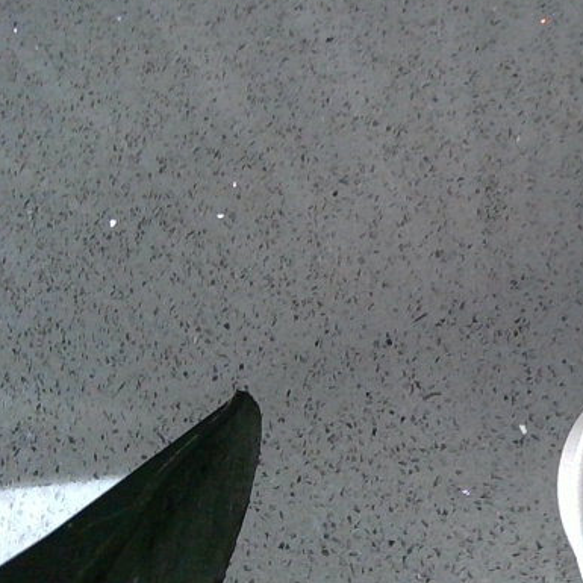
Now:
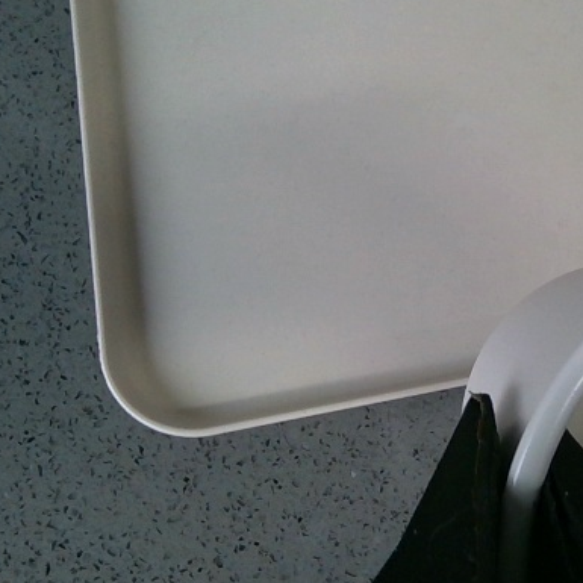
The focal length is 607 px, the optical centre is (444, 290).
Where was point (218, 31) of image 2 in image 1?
out of view
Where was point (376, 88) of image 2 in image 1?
out of view
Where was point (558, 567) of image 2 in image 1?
on the gripper
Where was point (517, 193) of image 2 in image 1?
out of view
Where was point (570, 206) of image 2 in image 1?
out of view
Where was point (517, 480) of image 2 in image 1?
on the gripper
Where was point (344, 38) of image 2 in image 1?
out of view
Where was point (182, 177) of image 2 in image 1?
out of view
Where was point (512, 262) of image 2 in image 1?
out of view
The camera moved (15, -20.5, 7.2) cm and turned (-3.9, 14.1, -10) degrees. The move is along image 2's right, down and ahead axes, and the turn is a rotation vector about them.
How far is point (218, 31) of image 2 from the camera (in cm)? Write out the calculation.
Match in image 1: out of view, so can't triangulate
Depth by eye ~ 25.8 cm
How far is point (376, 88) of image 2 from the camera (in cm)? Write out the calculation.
Match in image 1: out of view, so can't triangulate
Depth by eye ~ 26.4 cm
